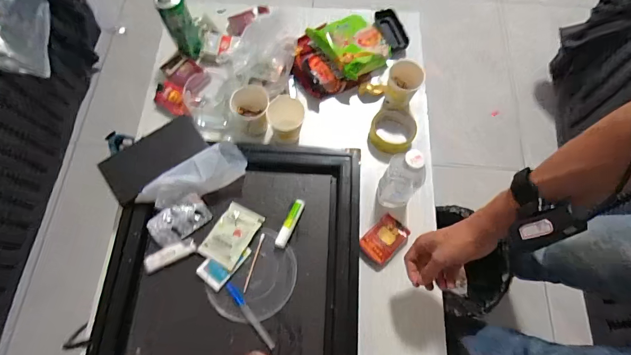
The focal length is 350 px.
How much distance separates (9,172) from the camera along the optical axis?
1042mm

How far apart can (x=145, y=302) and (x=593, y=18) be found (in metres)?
1.403

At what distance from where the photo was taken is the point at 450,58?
149.2 centimetres

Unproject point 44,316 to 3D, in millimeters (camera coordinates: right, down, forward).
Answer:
(-818, 420, 1063)

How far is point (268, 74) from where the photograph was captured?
74.0 cm

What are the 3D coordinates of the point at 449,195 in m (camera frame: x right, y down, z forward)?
(0.481, 0.065, 1.259)

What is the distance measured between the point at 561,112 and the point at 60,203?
5.607 ft

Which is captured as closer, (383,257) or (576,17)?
(383,257)

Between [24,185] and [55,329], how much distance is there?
0.447 meters

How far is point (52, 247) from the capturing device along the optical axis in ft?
3.696

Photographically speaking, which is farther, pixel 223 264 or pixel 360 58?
pixel 360 58

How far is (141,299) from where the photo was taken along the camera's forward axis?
549 mm

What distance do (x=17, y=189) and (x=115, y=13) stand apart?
809 millimetres

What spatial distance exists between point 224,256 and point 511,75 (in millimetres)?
1471

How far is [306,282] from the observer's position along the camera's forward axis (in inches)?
22.38

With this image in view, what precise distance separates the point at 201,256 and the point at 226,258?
4.2 centimetres

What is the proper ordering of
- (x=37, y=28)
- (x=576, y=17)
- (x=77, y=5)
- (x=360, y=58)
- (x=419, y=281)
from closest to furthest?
(x=419, y=281), (x=360, y=58), (x=37, y=28), (x=77, y=5), (x=576, y=17)

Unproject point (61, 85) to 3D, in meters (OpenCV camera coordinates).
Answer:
(-0.839, -0.303, 1.160)

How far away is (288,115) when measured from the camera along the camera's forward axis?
66.3cm

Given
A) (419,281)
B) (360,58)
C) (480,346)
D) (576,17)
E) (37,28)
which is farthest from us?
(576,17)

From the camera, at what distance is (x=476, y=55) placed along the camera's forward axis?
149.5 centimetres

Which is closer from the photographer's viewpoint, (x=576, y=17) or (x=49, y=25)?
(x=49, y=25)

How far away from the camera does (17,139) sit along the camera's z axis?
1.073m
